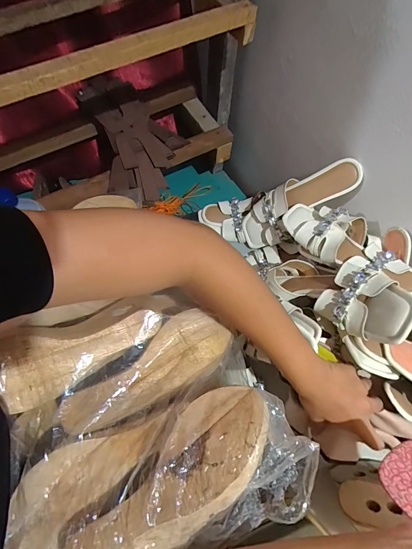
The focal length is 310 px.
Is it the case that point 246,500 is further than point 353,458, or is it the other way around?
point 353,458

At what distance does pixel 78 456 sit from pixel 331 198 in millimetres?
547

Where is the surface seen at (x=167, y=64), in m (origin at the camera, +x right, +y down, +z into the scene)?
(-0.096, -0.528, 0.779)

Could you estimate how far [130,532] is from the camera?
24.3 cm

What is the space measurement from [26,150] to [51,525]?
716 mm

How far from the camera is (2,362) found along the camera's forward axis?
0.957 ft

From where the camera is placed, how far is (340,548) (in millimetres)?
238

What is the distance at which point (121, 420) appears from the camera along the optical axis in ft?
1.118

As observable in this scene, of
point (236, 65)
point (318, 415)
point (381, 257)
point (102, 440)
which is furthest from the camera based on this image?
point (236, 65)

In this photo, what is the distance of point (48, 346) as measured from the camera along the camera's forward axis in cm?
30.5

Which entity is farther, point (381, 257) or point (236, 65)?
point (236, 65)

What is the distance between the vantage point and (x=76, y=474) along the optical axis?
294 millimetres

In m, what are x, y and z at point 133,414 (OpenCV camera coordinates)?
(-0.081, 0.155, 0.344)

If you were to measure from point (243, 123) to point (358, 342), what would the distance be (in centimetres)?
61.9

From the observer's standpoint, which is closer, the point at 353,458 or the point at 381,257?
the point at 353,458

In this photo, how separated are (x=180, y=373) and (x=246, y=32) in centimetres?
57.0

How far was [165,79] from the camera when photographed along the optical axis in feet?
2.740

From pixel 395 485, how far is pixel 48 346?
0.354 metres

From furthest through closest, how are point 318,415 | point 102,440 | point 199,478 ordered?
point 318,415 > point 102,440 > point 199,478

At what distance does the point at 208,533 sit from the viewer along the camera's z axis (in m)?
0.266

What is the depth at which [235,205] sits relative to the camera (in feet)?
2.223

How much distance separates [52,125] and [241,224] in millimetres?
513

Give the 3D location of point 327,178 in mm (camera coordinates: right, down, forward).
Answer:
(221, -175, 566)
